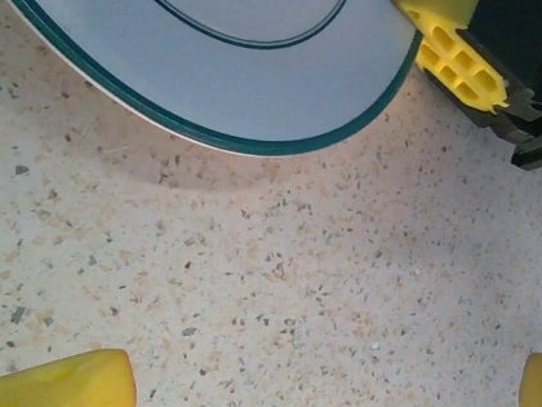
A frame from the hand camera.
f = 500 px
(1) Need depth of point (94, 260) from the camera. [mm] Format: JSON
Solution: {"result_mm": 139}
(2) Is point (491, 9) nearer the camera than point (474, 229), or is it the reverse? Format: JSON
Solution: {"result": "point (491, 9)"}
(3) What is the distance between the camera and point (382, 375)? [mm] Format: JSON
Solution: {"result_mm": 212}
